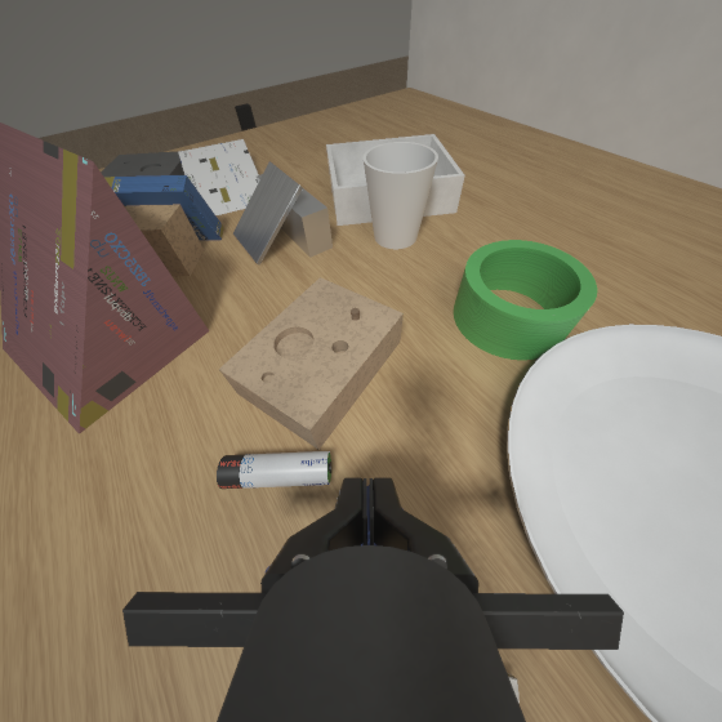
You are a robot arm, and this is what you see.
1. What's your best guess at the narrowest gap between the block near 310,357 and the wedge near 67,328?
0.07 metres.
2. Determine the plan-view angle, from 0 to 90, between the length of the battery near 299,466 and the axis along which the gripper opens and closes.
2 deg.
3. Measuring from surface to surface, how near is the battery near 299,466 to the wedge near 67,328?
0.11 metres.
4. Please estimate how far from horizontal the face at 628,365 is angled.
16 deg.
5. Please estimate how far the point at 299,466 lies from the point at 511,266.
0.25 metres.
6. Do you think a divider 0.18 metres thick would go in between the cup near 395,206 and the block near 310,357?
No.
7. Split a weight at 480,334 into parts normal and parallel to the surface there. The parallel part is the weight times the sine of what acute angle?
90 deg.
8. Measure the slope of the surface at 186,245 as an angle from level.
90 deg.
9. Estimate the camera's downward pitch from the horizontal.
55 deg.
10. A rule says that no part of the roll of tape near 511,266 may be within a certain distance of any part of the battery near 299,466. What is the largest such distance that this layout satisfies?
0.15 metres.
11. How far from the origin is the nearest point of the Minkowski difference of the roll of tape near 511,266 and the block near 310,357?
0.06 metres.
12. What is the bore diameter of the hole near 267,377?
0.01 metres.
